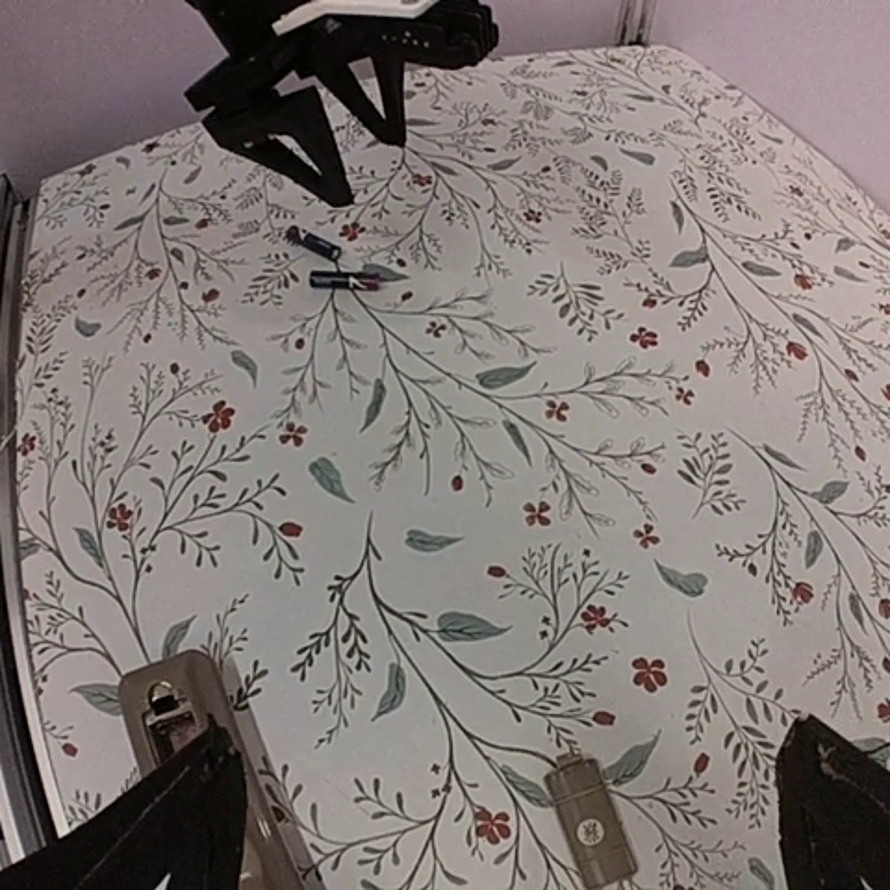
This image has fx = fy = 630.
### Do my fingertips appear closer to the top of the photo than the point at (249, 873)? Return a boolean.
true

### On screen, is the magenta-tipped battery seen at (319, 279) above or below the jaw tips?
above

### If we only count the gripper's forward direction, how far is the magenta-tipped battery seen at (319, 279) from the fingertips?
31.7 centimetres

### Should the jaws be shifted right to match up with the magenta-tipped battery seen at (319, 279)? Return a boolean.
false

